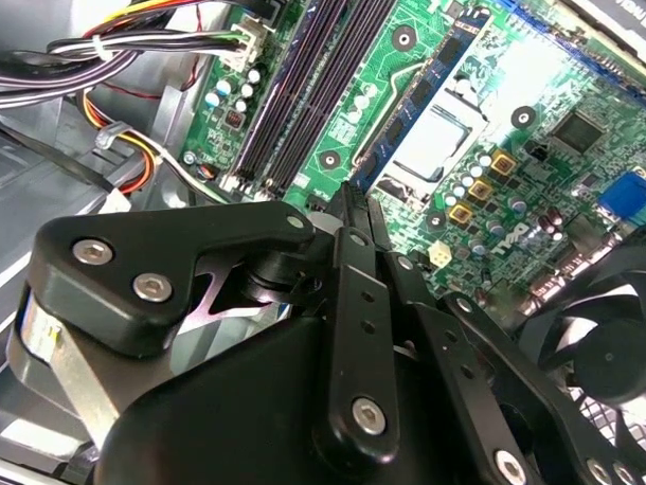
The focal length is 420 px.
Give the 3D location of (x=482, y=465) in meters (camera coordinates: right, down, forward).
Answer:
(0.024, 0.034, 0.064)

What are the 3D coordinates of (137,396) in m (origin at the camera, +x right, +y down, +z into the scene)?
(-0.029, 0.024, 0.065)

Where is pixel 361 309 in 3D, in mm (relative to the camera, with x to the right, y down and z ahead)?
(8, 14, 87)

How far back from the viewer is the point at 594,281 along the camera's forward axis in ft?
0.67

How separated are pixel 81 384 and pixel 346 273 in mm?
56

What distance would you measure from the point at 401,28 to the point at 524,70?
65 millimetres

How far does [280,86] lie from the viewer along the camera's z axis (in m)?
0.21

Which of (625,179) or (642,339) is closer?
(642,339)

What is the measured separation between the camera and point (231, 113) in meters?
0.23

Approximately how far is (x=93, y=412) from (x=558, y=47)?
23.3 cm

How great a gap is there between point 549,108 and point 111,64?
21.2 cm

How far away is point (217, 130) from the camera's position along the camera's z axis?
0.24 meters

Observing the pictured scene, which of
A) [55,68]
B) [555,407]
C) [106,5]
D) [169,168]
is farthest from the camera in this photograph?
[169,168]

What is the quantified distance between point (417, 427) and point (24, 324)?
0.07m

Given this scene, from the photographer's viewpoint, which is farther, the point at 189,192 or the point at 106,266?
the point at 189,192

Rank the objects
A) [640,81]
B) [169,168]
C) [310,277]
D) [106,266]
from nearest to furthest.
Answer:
[106,266] → [310,277] → [640,81] → [169,168]

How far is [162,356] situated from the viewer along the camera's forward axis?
0.07 m

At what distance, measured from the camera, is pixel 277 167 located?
0.25 metres

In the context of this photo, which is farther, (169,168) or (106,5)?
(169,168)

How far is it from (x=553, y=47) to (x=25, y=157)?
0.26 metres

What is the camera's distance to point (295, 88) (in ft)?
0.71

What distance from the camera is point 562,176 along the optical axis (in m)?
0.23

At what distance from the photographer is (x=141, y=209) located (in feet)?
0.94
